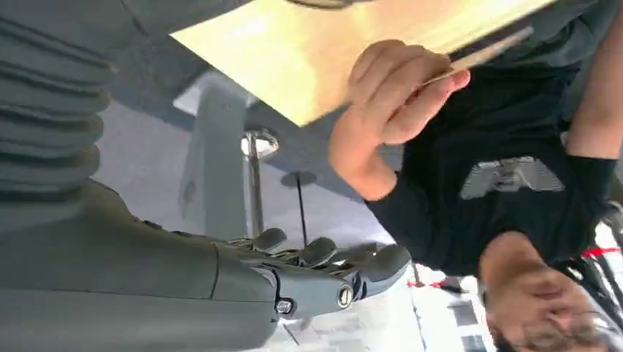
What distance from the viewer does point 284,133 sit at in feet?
6.899

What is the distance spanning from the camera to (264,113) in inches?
73.53

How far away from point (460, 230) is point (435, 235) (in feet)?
0.180

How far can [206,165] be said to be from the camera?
131.2 cm

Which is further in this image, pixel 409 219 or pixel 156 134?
pixel 156 134

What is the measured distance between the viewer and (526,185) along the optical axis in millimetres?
699

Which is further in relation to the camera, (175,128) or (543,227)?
(175,128)

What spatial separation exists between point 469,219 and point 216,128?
109.4 centimetres

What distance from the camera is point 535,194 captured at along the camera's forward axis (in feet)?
2.274

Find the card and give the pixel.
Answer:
(488, 49)

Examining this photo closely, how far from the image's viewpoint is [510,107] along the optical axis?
73.4cm

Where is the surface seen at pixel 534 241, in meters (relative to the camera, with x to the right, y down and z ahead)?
(0.480, 0.142, 0.678)

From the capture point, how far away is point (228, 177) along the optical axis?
135.5cm

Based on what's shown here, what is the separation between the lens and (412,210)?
69.2cm

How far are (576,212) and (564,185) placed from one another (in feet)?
0.208

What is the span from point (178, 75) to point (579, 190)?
60.19 inches

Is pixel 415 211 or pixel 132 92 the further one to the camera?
pixel 132 92

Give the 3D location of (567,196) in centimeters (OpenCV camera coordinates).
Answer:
(56.0, 4.6, 69.0)
